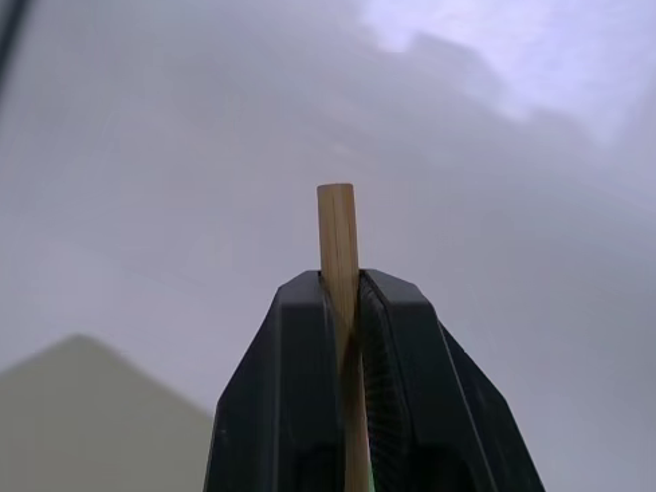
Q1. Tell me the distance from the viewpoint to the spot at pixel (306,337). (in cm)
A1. 7.1

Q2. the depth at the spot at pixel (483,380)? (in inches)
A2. 2.8

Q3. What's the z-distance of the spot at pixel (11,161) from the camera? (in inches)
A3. 29.5

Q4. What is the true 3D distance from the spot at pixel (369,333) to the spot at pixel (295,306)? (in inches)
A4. 0.5

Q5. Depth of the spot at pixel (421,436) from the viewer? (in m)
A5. 0.061

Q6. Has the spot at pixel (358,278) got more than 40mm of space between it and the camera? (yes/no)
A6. Yes

